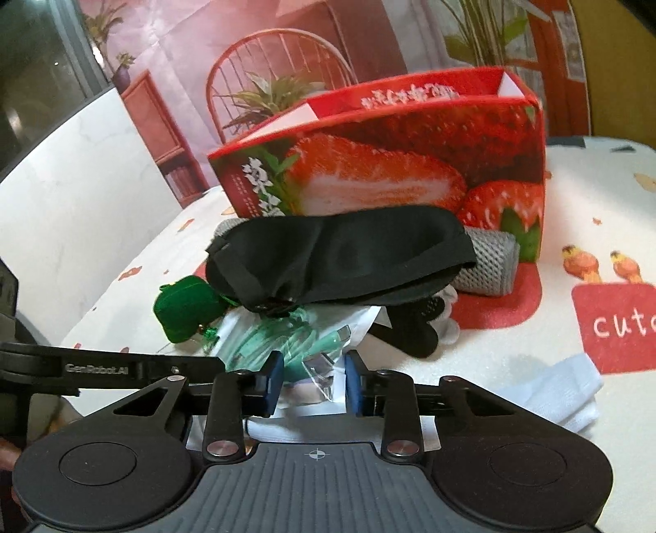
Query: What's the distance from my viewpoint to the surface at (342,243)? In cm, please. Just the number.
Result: 22.5
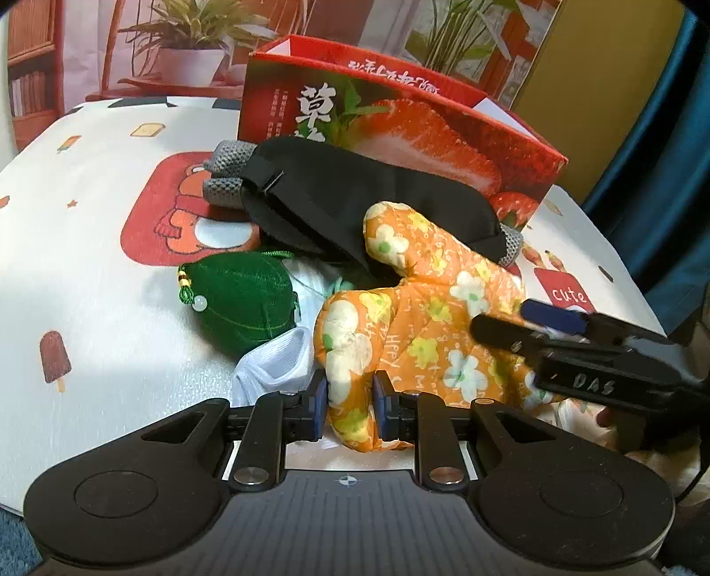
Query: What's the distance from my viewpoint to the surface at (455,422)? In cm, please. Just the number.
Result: 9.0
